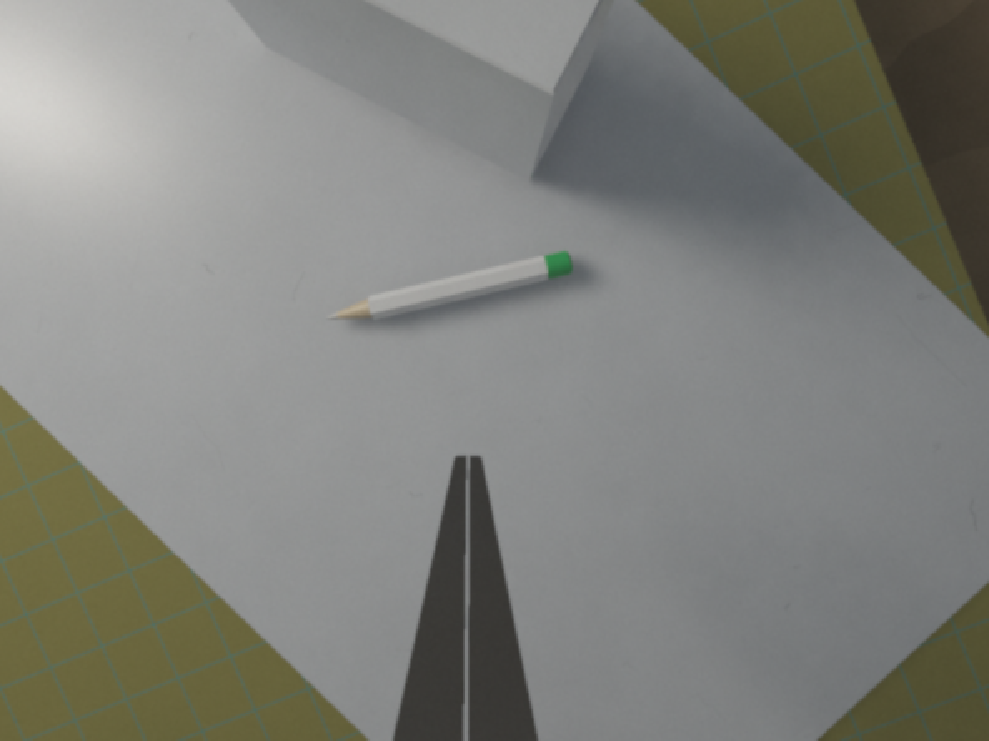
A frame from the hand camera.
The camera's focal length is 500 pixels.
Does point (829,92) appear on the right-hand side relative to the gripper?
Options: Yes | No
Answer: Yes
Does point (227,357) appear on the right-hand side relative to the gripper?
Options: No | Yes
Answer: No
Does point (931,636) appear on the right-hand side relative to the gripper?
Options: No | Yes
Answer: Yes
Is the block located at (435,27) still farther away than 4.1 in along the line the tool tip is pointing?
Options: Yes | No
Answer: No
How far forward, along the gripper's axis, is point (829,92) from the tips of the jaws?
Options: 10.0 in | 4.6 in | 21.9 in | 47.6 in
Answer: 4.6 in
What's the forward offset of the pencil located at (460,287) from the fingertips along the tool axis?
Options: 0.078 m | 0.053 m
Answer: 0.078 m
